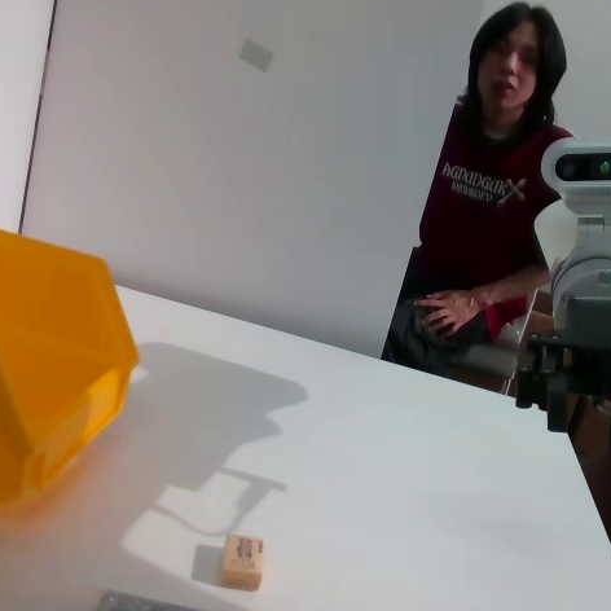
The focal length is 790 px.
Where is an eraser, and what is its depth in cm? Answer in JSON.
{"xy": [244, 562], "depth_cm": 44.3}
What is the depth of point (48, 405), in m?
0.51
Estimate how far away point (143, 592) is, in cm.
41.7
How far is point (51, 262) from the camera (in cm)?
51.7
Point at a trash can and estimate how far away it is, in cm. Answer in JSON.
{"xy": [45, 377], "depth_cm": 52.1}
